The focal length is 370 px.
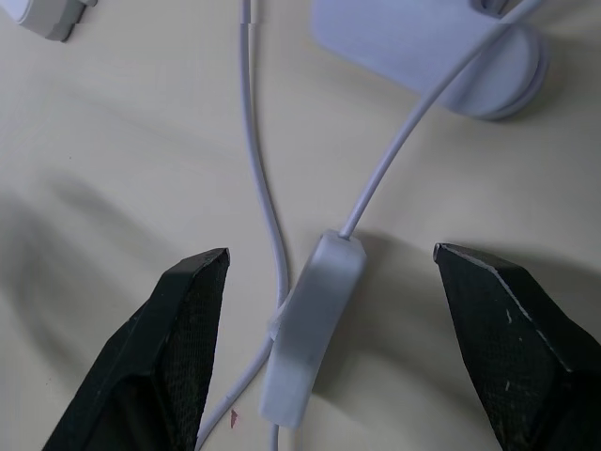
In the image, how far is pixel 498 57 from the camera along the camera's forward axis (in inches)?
3.61

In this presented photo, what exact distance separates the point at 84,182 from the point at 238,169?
0.117 m

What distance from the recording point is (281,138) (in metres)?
0.146

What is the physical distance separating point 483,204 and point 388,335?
0.048 metres

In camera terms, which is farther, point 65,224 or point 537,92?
point 65,224

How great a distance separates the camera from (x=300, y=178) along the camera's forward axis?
139 mm

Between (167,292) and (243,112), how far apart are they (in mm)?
103

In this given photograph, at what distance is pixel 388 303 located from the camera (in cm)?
11.4

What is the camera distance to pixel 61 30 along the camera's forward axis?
0.235 metres

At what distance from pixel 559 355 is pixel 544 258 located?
4.6cm

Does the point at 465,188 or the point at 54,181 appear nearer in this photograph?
the point at 465,188

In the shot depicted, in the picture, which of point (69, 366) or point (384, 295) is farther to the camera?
point (69, 366)

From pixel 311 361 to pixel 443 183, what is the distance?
6.5 centimetres

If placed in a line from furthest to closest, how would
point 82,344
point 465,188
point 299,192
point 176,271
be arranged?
point 82,344 > point 299,192 > point 465,188 > point 176,271

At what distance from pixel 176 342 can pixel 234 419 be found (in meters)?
0.095

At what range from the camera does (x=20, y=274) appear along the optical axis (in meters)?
0.244

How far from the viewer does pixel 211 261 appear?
0.089 metres

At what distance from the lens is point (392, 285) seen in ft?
0.375

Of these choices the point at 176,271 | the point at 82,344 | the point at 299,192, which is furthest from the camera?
the point at 82,344

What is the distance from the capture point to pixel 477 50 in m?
0.093

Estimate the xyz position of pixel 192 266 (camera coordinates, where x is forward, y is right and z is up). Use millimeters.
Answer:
(84, -23, -9)

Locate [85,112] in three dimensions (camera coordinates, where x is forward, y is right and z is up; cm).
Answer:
(22.4, -12.8, 6.9)

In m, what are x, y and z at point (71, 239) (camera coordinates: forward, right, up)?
(0.217, -0.132, -0.008)
